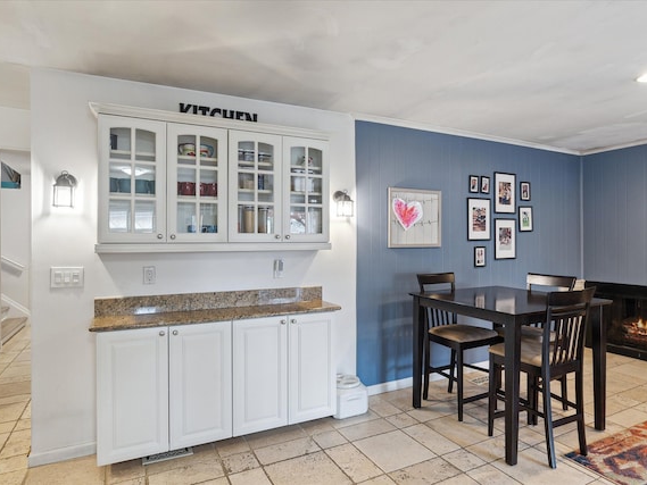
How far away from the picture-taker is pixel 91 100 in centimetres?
271

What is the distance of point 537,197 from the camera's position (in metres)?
4.79

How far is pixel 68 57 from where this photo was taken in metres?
2.46

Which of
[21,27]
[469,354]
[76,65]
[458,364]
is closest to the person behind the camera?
[21,27]

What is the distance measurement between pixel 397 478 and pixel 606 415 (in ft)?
6.53

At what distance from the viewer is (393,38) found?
2227mm

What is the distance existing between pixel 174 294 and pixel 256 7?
1.93 meters

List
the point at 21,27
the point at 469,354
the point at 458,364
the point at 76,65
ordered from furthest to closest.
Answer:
the point at 469,354, the point at 458,364, the point at 76,65, the point at 21,27

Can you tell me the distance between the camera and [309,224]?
3127mm

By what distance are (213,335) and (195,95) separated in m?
1.73

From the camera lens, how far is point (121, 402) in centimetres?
244

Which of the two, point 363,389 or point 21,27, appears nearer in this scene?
point 21,27

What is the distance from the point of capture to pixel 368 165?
3.65 metres

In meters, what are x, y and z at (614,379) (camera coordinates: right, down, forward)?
(2.87, 1.35, 3.96)

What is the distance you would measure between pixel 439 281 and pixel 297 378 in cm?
158

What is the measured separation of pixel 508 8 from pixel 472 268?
110 inches

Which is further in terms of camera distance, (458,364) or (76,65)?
(458,364)

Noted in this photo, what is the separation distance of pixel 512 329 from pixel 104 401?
2.49 meters

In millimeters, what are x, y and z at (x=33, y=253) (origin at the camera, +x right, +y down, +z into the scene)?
(-1817, 71, 2587)

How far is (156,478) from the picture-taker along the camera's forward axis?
2.40 metres

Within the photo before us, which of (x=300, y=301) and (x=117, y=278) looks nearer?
(x=117, y=278)

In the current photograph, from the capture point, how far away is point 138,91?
2839mm

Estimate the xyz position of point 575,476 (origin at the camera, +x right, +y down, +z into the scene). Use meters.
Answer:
(1.49, 1.38, 2.37)
